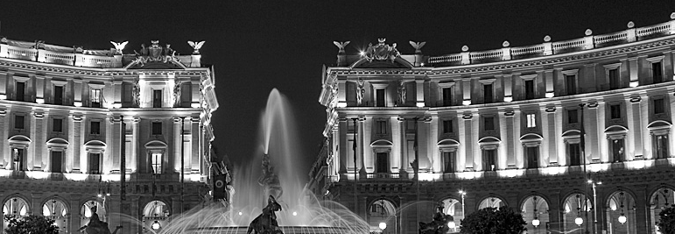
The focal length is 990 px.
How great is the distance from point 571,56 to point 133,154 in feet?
107

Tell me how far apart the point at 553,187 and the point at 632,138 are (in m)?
6.18

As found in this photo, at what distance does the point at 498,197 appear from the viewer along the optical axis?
72.0 metres

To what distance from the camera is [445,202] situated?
73745 millimetres

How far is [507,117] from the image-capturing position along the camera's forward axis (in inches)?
2924

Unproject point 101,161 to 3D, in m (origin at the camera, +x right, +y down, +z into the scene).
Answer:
(-17.43, 3.30, 72.47)

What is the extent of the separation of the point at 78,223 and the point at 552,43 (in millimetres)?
36847

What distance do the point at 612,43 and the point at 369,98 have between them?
58.9 feet

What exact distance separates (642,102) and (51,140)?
136 ft

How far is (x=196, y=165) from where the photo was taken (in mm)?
73943

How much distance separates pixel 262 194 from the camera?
150 ft

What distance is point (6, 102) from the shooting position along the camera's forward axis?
69.4m

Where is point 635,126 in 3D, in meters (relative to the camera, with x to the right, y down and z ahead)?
(20.21, 0.67, 69.15)

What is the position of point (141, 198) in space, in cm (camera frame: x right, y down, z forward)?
(-1428, 593, 7144)

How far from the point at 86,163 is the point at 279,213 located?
2555 centimetres

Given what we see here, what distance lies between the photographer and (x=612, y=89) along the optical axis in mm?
70565

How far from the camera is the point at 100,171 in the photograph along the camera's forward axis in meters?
71.9

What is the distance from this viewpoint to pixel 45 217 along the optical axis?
24.8 meters
